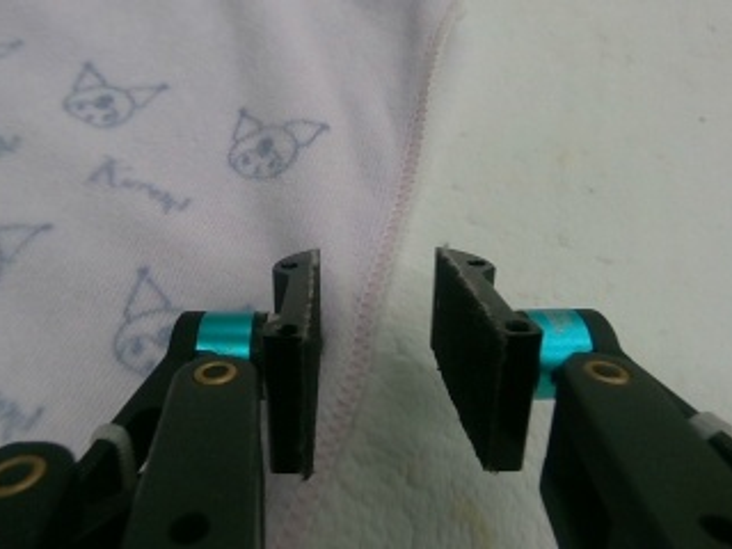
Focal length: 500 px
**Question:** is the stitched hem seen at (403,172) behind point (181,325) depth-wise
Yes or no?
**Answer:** yes

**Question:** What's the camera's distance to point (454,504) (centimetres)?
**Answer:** 10.0 cm

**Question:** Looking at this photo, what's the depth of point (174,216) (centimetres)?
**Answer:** 12.7 cm

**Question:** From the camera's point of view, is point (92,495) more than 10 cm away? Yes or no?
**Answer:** no

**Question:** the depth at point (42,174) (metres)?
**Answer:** 0.130 m

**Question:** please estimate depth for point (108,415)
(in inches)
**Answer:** 4.0 in

